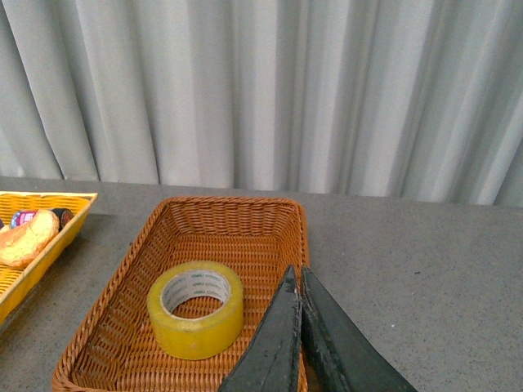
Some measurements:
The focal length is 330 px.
width of the tape ... 10.2 centimetres
farther from camera (the tape vs the basket @ (253,234)) ... the basket
